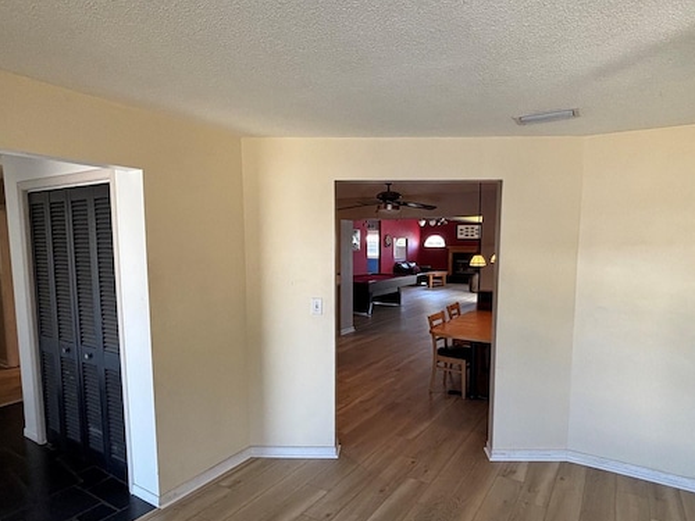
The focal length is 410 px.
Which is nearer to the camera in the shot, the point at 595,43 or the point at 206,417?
the point at 595,43

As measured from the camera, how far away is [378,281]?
10067 mm

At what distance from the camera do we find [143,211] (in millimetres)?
2446

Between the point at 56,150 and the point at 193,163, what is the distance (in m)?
0.75

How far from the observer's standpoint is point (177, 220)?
103 inches

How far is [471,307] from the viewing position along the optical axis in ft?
32.3

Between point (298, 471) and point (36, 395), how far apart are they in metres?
2.19

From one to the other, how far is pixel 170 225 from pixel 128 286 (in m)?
0.44

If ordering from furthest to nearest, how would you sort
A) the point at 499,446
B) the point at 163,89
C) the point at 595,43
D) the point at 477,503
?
1. the point at 499,446
2. the point at 477,503
3. the point at 163,89
4. the point at 595,43

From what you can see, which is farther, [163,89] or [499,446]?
[499,446]

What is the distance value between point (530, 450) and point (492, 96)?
249 centimetres

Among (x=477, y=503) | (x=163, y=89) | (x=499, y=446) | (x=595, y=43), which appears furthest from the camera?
(x=499, y=446)

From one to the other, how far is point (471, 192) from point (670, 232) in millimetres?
4787

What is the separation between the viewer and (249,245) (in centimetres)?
308

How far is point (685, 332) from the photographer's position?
250 centimetres

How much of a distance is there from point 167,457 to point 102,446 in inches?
27.9

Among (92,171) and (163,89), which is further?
(92,171)

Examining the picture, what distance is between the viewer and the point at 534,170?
9.32 ft

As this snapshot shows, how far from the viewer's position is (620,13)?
1.30 meters

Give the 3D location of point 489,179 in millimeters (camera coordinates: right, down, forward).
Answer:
(1012, -564, 2910)

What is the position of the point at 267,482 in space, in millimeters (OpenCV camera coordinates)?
(-541, 1525, 2784)

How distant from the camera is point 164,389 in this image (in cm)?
255

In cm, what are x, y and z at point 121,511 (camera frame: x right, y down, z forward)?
(-136, 152, 250)
